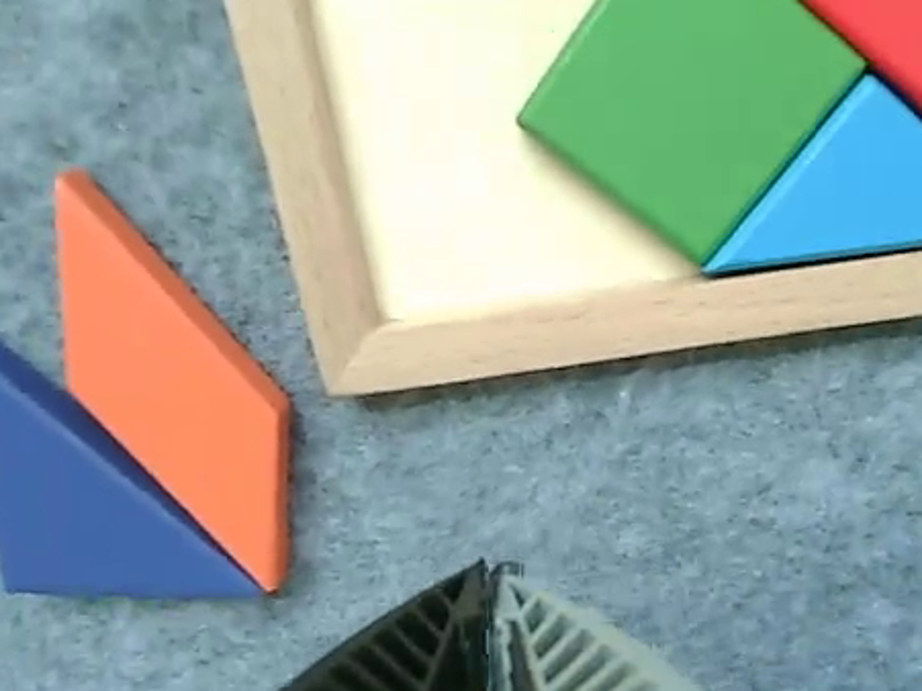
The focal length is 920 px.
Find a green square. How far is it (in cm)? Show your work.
Location: (696, 74)
Edges: (593, 8), (783, 162)
Span in pixels = sqrt((783 - 593)**2 + (162 - 8)**2) = 245 px
True span ~ 3.5 cm
Distance from the camera = focal length * true span / span in pixels = 920 * 3.5 / 245 = 13.1 cm
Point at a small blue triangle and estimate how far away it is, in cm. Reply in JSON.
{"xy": [82, 520], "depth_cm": 15.8}
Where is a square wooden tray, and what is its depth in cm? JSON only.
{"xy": [454, 258], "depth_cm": 14.7}
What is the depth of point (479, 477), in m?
0.16
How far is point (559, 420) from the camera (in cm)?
16.0
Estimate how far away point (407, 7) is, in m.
0.13
